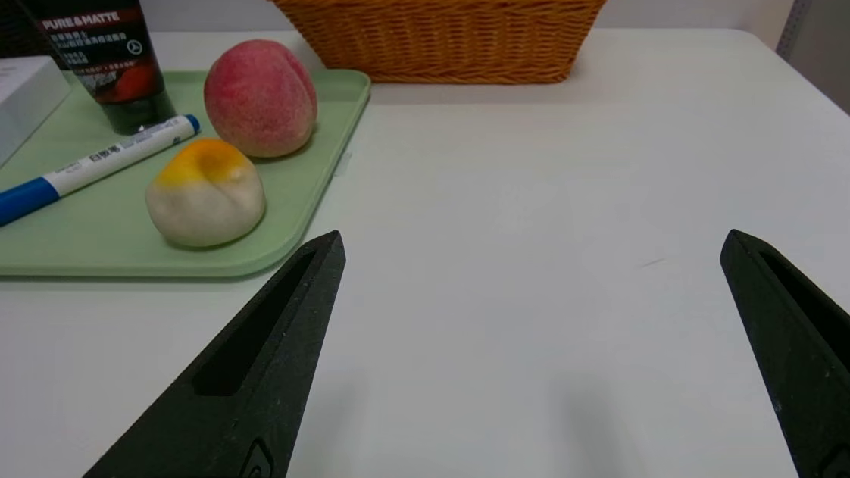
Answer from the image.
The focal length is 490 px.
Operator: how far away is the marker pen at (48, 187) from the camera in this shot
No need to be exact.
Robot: 31 centimetres
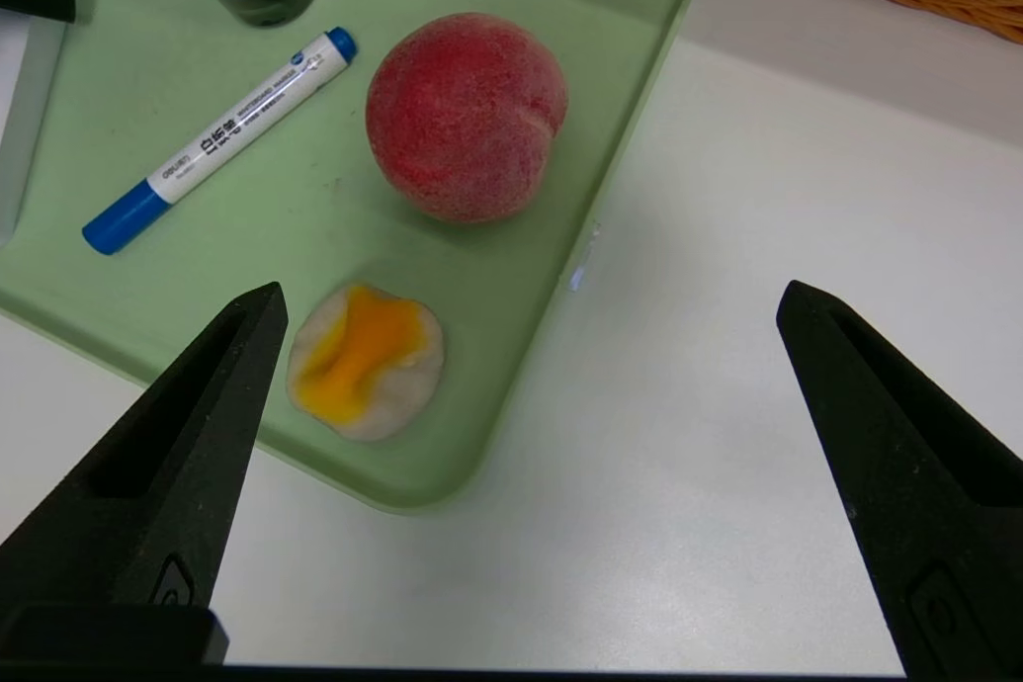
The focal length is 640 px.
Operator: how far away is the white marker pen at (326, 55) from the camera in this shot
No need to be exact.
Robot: 27 centimetres
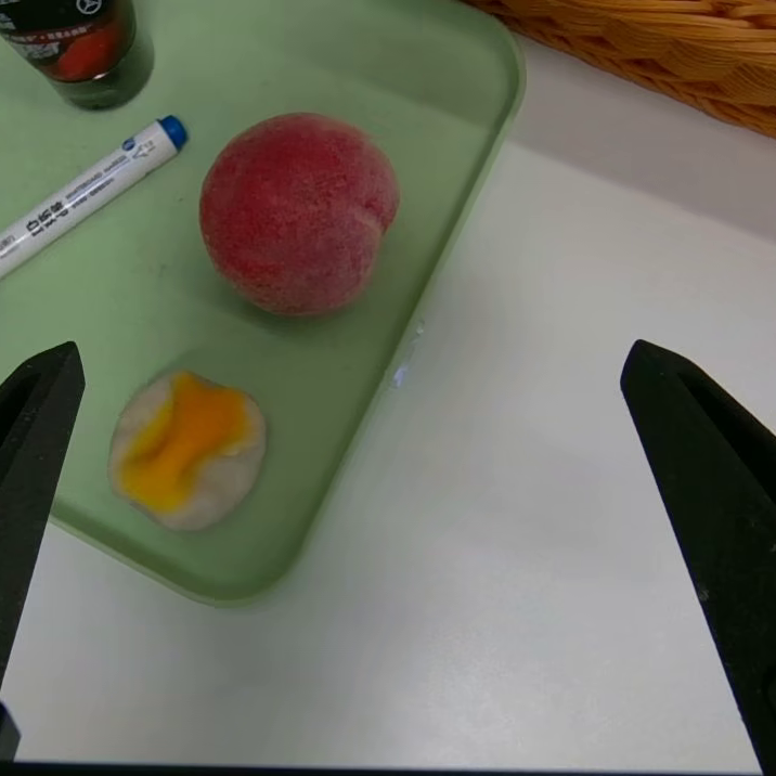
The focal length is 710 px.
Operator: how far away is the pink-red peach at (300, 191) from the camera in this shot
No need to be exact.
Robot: 23 centimetres
